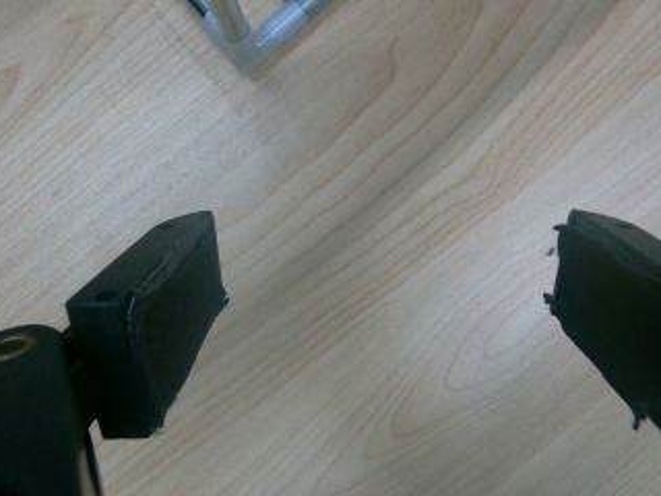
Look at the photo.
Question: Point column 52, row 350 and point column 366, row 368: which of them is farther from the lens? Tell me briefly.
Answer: Point column 366, row 368.

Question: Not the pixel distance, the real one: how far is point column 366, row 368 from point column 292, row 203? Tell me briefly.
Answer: Just about 7.7 cm.

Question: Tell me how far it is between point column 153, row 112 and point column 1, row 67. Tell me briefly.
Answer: Around 6.9 cm.

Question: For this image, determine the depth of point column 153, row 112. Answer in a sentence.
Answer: The camera is 19.8 cm from point column 153, row 112.

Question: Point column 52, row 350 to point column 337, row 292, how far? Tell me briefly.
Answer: Around 13.0 cm, point to point.

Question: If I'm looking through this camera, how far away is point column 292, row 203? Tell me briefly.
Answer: About 19.4 cm from the camera.

